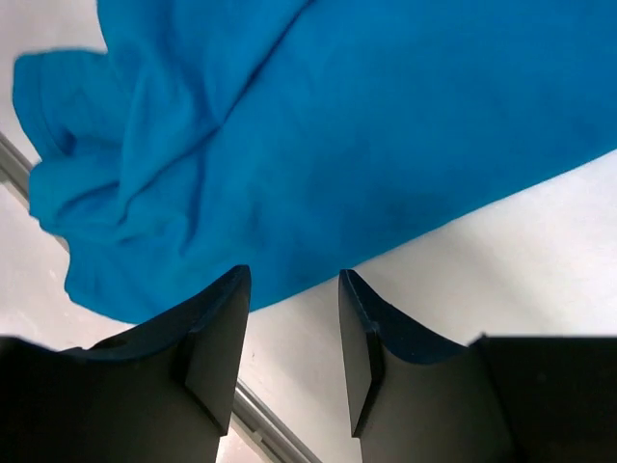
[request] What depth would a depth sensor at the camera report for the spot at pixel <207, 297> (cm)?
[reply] about 10.9cm
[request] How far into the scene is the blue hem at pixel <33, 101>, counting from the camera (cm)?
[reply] about 25.3cm
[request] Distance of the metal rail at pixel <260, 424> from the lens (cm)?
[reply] about 26.1cm
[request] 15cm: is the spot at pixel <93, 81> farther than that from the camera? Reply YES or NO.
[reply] YES
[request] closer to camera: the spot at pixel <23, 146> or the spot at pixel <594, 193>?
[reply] the spot at pixel <594, 193>
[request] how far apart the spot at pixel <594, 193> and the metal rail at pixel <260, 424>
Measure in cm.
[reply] about 23.7cm
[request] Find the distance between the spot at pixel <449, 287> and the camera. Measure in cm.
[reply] about 18.1cm
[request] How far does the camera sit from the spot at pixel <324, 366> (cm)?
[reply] about 22.3cm
